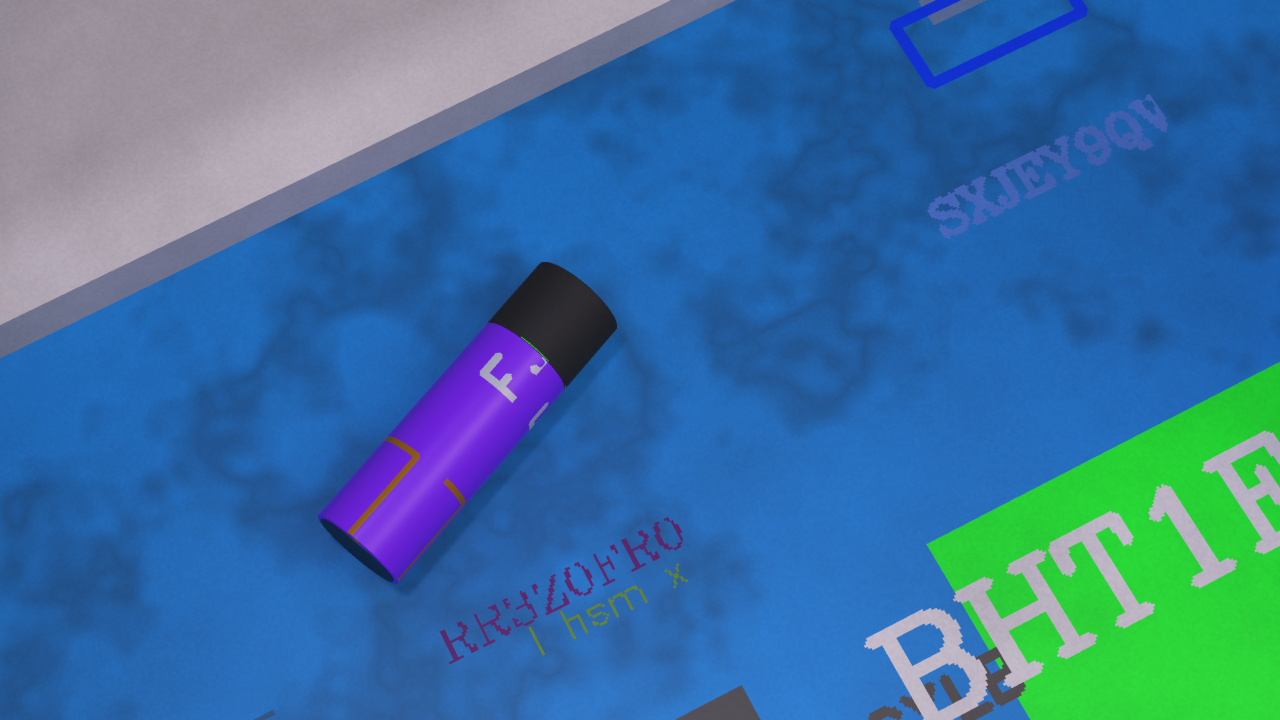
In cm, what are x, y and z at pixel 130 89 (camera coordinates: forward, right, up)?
(46.5, -11.0, 5.8)

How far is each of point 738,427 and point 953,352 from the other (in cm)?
4.8

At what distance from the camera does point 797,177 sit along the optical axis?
46.8 centimetres

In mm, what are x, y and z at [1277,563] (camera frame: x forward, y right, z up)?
(433, 128, -41)

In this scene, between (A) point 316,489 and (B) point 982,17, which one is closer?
(A) point 316,489

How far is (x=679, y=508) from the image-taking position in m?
0.441

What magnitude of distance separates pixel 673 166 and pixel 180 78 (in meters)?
0.108

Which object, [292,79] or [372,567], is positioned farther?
[292,79]

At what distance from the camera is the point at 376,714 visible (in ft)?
1.400

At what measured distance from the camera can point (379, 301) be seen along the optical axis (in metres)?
0.459

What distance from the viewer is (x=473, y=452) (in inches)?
16.82

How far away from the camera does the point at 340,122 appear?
46.0cm

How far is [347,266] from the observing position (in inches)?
18.21

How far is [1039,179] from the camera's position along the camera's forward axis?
46.6 cm

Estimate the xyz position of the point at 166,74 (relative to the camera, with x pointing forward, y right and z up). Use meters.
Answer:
(0.466, -0.102, 0.062)

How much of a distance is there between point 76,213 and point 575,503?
0.401ft

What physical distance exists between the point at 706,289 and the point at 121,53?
0.137 metres

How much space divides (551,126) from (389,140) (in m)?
0.037

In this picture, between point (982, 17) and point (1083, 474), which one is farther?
point (982, 17)

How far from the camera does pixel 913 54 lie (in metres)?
0.478

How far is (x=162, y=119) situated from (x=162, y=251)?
1.19 inches
